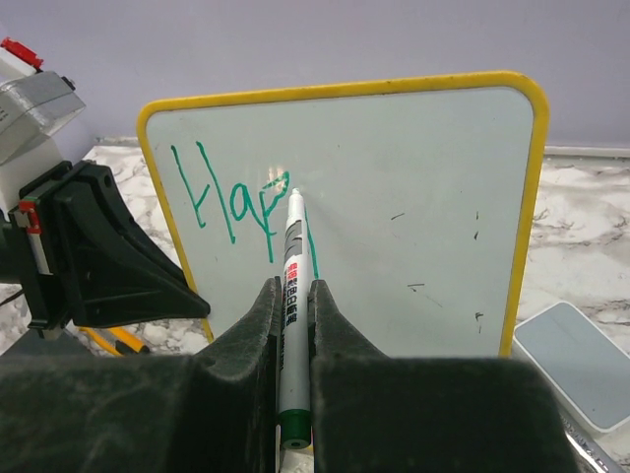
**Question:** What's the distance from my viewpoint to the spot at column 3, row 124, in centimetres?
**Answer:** 18.4 cm

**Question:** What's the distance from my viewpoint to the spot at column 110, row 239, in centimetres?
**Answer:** 23.9 cm

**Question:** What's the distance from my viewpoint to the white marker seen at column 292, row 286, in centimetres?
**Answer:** 13.7 cm

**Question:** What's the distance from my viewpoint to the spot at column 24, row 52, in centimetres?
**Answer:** 19.6 cm

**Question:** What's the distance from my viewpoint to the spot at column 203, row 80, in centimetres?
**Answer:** 62.6 cm

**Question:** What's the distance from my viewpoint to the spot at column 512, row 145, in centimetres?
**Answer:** 17.1 cm

